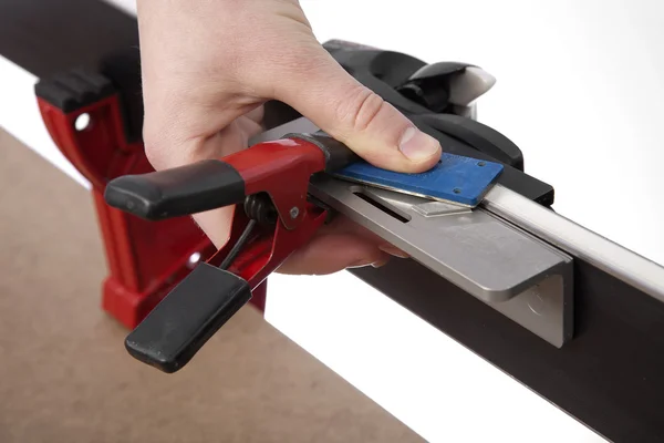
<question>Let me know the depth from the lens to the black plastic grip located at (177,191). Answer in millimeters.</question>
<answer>Depth: 409 mm.</answer>
